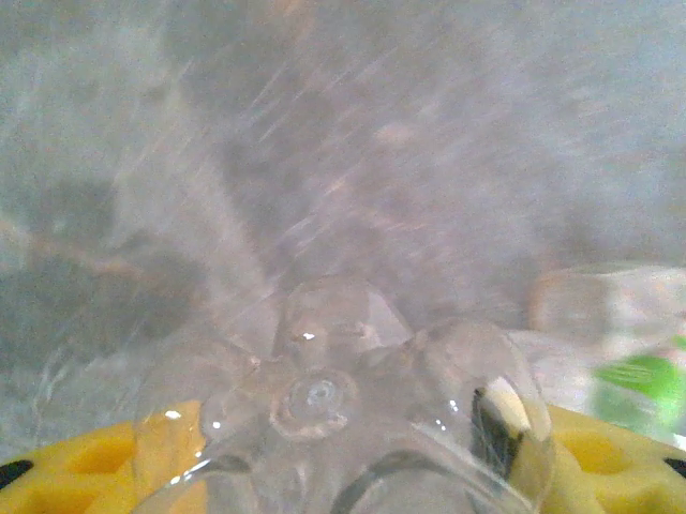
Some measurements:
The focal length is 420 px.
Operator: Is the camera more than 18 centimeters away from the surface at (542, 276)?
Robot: yep
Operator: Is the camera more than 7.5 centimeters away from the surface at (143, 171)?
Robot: yep
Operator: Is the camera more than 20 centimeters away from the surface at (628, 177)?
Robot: yep
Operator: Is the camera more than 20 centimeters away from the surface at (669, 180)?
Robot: yep
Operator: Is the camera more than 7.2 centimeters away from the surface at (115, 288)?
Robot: yep
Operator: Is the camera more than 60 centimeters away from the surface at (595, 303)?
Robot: nope
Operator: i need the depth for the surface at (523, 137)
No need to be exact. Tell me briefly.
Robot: Approximately 27 centimeters.
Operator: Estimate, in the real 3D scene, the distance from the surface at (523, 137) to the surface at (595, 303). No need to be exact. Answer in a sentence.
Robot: My estimate is 11 centimeters.
